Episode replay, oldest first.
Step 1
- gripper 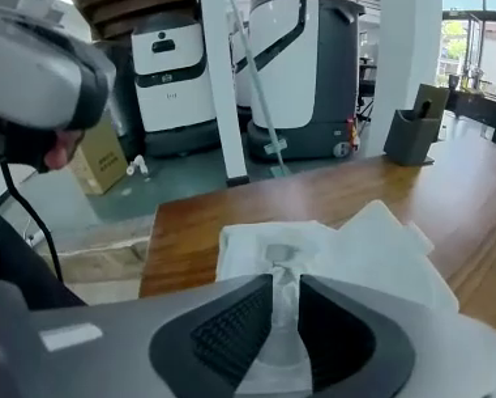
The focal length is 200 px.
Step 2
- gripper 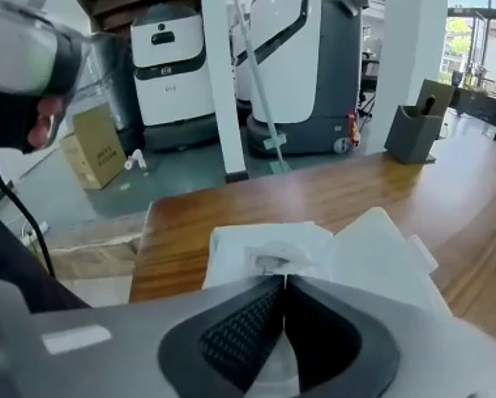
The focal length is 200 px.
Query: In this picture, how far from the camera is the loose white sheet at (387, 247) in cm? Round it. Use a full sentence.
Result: The camera is separated from the loose white sheet at (387, 247) by 17 centimeters.
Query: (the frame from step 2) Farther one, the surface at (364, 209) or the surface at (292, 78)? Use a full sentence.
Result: Comparing how far the surface at (364, 209) and the surface at (292, 78) are from the camera, the farther is the surface at (292, 78).
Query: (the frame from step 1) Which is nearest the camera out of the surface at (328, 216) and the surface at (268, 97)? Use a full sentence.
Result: Of the surface at (268, 97) and the surface at (328, 216), the one nearer the lens is the surface at (328, 216).
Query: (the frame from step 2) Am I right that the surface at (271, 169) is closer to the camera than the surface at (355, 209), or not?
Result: No.
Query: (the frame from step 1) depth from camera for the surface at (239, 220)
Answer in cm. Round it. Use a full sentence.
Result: The range from the camera to the surface at (239, 220) is 27 centimeters.
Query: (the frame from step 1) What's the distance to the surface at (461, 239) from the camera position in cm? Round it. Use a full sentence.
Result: Seen from the camera, the surface at (461, 239) lies at a depth of 16 centimeters.
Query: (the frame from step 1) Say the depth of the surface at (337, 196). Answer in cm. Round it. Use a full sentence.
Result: The photo places the surface at (337, 196) at a depth of 28 centimeters.
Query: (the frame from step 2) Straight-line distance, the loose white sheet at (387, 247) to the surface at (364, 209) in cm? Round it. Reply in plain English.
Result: Straight-line distance, the loose white sheet at (387, 247) to the surface at (364, 209): 8 centimeters.
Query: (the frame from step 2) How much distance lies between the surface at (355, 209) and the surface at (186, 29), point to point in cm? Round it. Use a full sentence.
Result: The distance separating the surface at (355, 209) and the surface at (186, 29) is roughly 156 centimeters.
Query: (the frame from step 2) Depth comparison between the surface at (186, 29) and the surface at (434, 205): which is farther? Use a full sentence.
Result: Of the surface at (186, 29) and the surface at (434, 205), the camera is farther from the surface at (186, 29).
